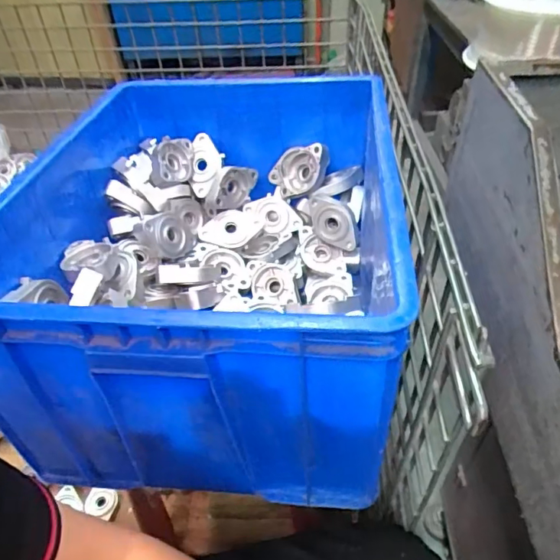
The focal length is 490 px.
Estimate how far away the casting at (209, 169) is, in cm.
76.2
